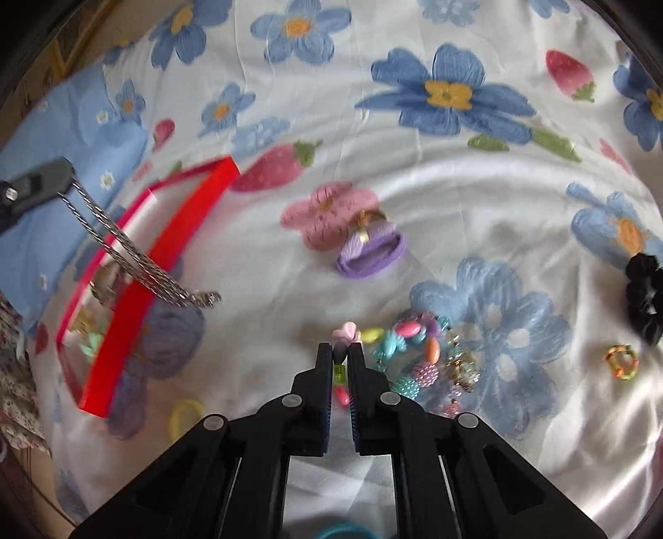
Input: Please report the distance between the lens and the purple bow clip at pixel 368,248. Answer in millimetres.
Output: 168 millimetres
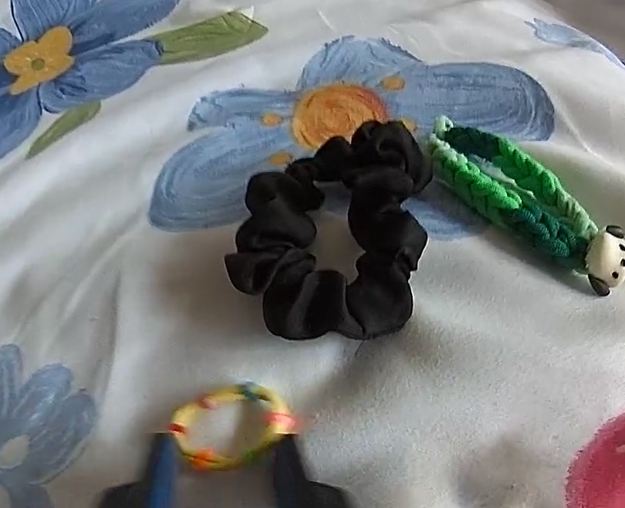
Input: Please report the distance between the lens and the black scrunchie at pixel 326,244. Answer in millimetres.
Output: 152 millimetres
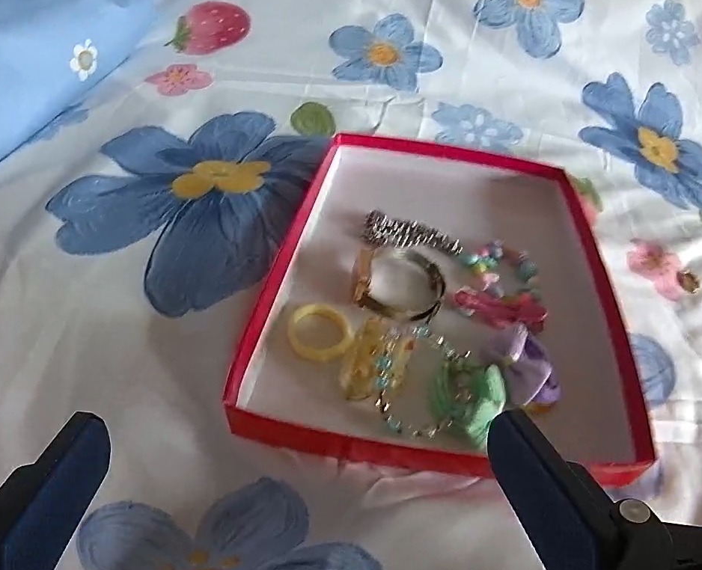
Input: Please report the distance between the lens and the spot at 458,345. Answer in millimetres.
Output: 263 millimetres
